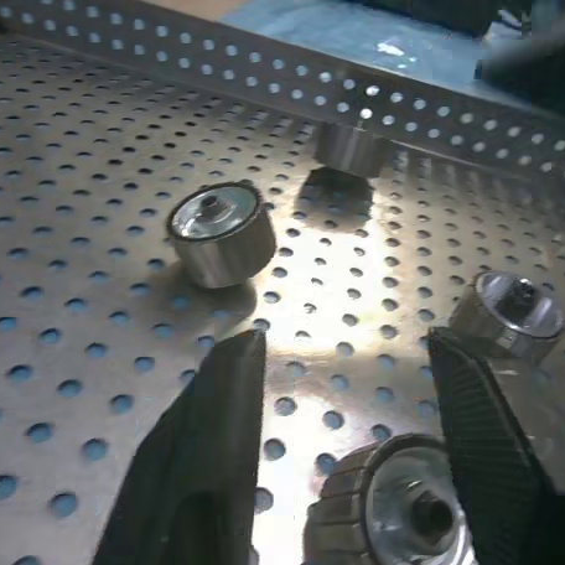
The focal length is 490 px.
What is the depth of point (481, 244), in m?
0.244
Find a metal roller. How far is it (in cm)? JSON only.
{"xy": [221, 229], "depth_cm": 16.7}
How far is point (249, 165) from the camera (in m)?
0.252
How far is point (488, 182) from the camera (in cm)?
29.7
